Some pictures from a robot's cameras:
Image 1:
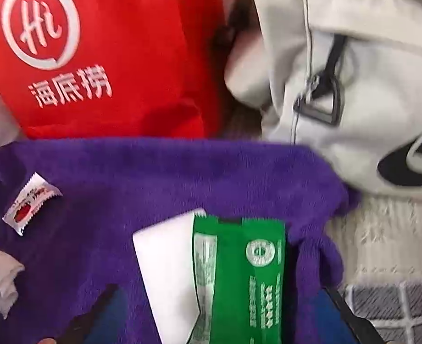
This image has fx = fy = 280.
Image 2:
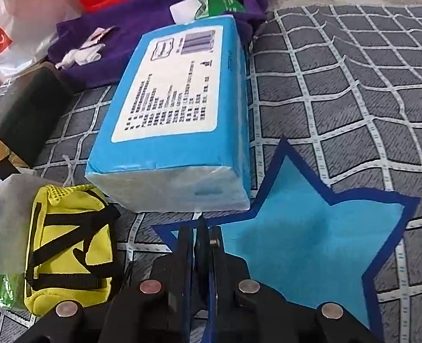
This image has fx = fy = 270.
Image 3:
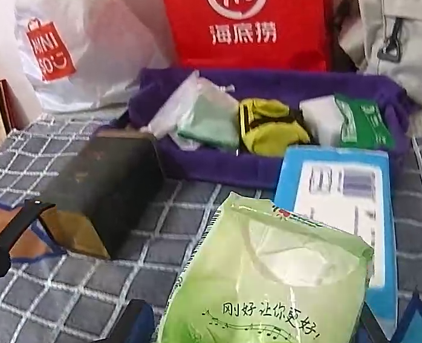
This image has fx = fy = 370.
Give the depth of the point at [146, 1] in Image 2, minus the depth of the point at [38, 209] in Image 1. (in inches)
6 inches
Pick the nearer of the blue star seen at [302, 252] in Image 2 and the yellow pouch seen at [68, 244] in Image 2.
The blue star
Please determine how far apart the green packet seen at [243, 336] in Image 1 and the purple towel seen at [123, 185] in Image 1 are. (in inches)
7 inches
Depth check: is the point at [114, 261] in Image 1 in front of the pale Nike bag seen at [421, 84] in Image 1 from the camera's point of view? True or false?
False
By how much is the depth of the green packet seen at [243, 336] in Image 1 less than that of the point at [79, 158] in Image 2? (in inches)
5 inches
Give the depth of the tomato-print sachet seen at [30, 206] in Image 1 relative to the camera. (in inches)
9 inches
